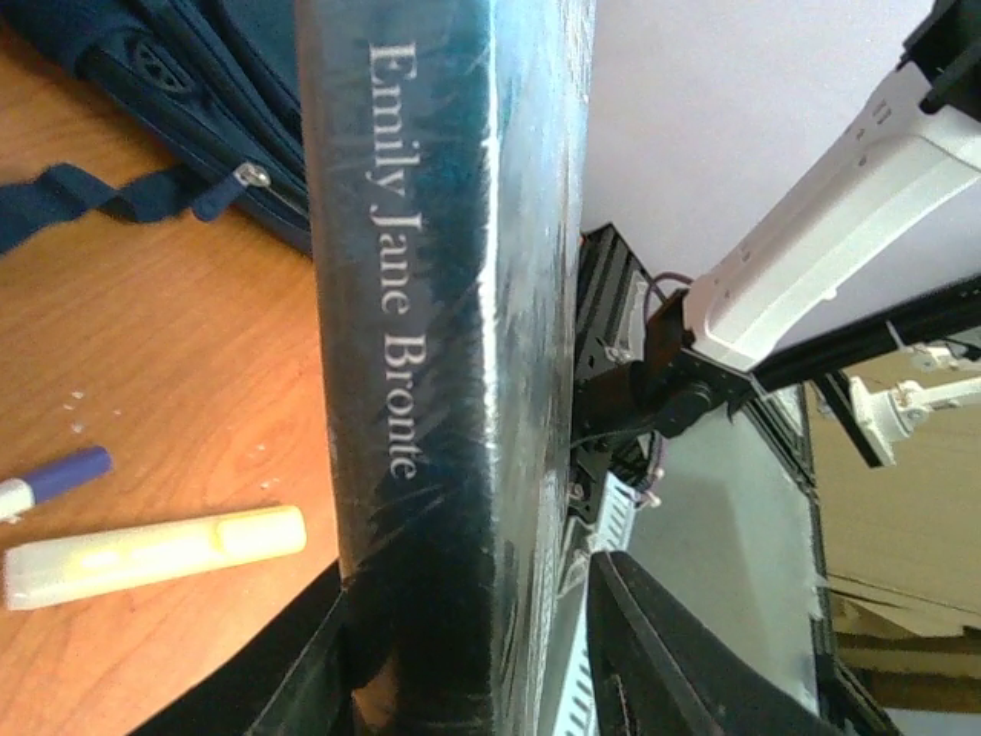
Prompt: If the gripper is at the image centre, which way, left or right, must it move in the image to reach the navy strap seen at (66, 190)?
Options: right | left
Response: left

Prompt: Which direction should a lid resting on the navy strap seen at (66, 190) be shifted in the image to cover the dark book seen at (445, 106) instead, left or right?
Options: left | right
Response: right

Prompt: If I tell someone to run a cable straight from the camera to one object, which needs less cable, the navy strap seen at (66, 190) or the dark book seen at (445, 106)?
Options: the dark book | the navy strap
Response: the dark book

